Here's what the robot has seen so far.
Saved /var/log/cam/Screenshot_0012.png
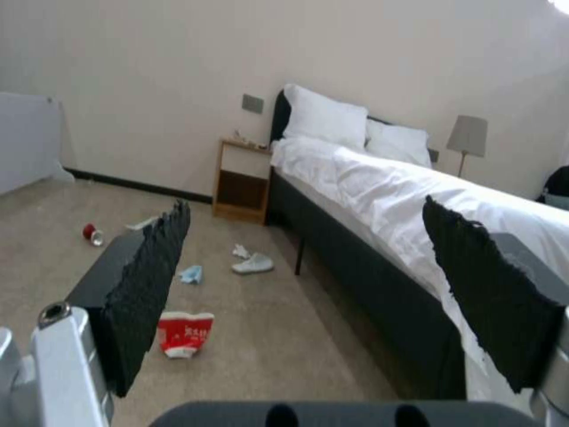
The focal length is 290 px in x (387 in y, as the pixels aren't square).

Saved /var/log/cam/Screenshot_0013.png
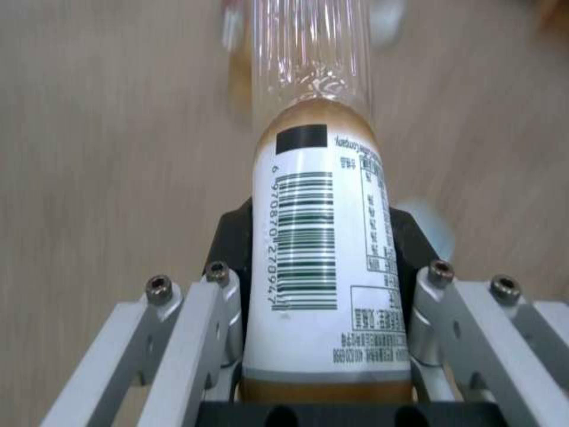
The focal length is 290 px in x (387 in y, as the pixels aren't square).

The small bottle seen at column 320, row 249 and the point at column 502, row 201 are 0.49 m apart.
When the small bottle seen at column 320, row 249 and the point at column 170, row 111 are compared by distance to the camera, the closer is the small bottle seen at column 320, row 249.
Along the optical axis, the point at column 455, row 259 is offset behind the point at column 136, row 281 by 0.08 m.
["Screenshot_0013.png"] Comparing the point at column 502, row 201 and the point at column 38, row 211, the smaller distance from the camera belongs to the point at column 38, row 211.
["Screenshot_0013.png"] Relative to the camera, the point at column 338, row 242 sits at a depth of 0.09 m.
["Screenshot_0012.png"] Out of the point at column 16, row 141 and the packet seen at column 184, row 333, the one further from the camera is the point at column 16, row 141.
